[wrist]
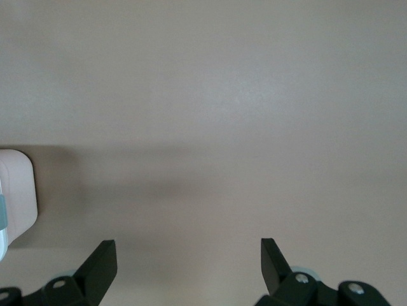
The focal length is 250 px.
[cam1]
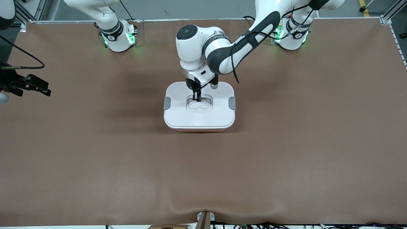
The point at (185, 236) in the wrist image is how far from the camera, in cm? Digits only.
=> 61.3
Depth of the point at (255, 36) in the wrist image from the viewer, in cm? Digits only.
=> 54.2
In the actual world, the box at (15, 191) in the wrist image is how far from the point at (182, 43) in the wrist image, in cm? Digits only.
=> 46.9
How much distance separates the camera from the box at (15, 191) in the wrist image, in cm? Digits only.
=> 50.0
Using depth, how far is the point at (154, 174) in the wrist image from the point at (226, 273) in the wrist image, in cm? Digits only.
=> 31.4
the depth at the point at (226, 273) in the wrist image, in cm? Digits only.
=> 62.8
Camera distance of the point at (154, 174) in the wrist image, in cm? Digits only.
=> 58.8
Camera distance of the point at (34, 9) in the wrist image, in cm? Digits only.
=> 53.0
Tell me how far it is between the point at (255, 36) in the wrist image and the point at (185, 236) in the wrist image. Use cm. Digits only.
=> 49.7
